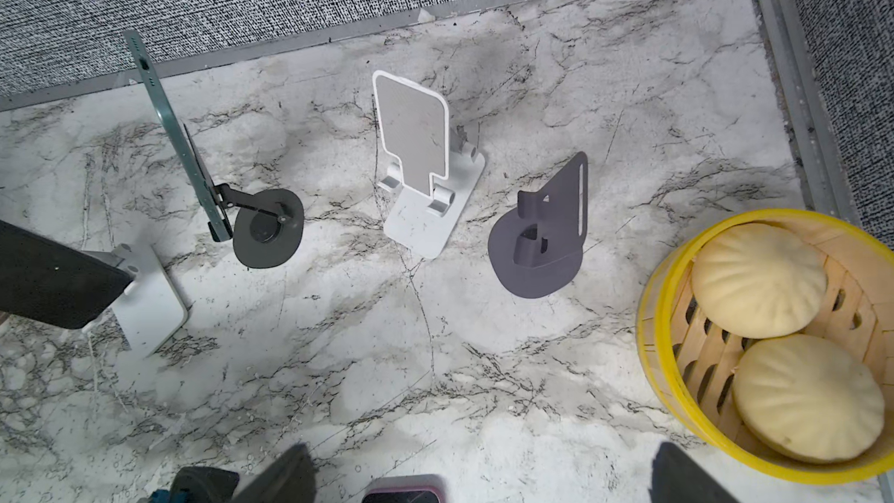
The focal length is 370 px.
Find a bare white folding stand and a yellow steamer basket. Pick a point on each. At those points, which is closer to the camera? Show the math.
Bare white folding stand: pixel (419, 170), depth ≈ 30.6 cm
Yellow steamer basket: pixel (653, 312), depth ≈ 26.5 cm
Comparison: 26.5 < 30.6
Closer to the camera: yellow steamer basket
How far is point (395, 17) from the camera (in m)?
0.444
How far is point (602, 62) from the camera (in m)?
0.365
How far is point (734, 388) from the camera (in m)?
0.255
